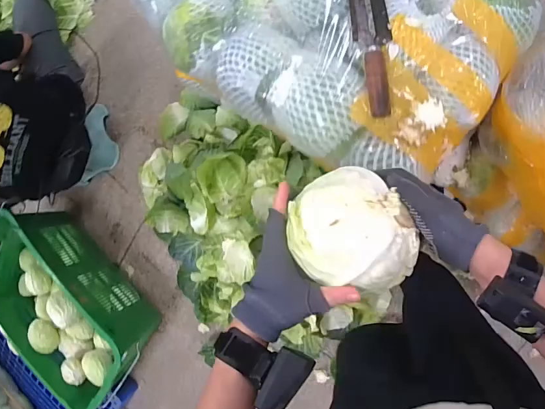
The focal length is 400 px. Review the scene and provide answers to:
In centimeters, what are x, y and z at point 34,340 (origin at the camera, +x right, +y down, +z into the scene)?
(-90.4, 50.4, 123.2)

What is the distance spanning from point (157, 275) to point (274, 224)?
1154 mm

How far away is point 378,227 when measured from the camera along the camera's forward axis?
1.157 feet

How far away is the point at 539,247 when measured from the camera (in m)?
0.71

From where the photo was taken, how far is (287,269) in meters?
0.39

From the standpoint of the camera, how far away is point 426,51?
20.99 inches

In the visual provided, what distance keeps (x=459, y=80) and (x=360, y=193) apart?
0.30 m

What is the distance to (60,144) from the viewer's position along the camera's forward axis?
3.489 feet

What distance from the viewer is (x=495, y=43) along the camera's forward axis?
0.52 meters

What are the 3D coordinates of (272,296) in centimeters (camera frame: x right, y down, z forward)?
(-0.2, 8.8, 37.9)

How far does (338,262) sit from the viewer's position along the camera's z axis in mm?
360

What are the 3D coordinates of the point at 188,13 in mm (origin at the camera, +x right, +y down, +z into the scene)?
(-157, -321, 624)

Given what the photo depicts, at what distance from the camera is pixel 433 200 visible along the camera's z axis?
359mm

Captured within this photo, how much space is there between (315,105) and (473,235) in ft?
1.00

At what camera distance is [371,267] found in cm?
35.2

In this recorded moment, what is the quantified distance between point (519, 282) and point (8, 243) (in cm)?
163.5
